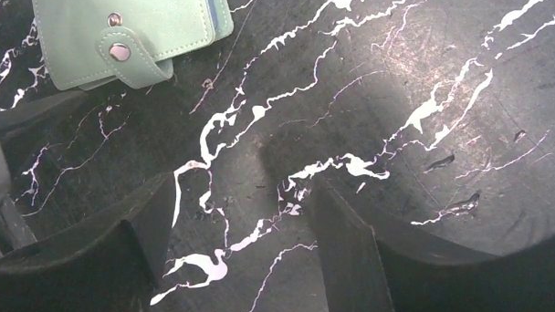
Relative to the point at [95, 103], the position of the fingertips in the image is lower.
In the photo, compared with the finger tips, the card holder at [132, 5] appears higher.
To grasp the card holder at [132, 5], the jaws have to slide left.
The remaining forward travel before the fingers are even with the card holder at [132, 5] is 3.8 in.
